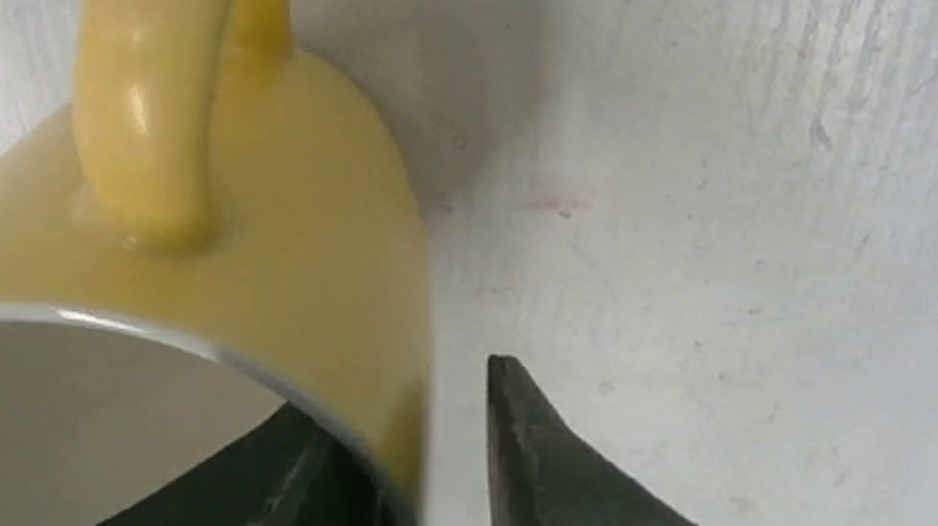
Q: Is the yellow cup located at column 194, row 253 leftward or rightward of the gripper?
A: left
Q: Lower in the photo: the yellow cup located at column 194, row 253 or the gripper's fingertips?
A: the gripper's fingertips
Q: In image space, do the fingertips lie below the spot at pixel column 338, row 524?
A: no
